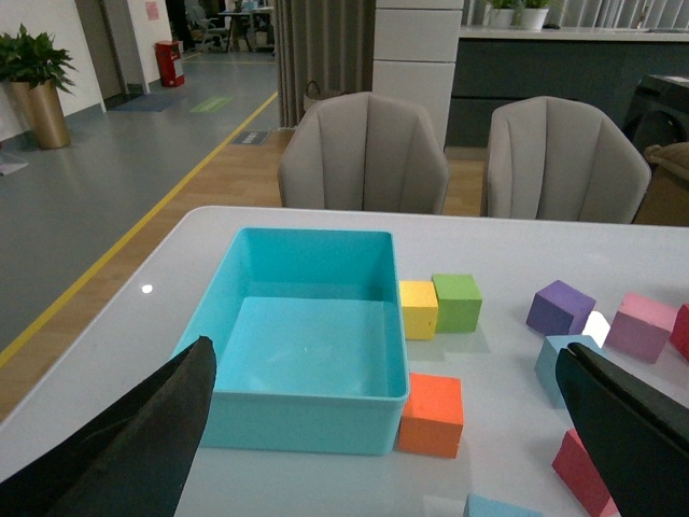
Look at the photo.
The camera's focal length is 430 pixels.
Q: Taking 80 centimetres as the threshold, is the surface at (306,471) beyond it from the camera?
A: No
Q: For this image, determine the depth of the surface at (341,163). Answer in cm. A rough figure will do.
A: Looks like 105 centimetres.
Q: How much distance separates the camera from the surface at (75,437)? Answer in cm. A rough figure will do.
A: Approximately 7 centimetres.
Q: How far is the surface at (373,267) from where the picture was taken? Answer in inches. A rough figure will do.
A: Maybe 26 inches.
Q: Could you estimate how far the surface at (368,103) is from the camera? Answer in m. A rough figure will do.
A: About 1.01 metres from the camera.
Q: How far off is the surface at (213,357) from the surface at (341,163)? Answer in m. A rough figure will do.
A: approx 0.98 metres
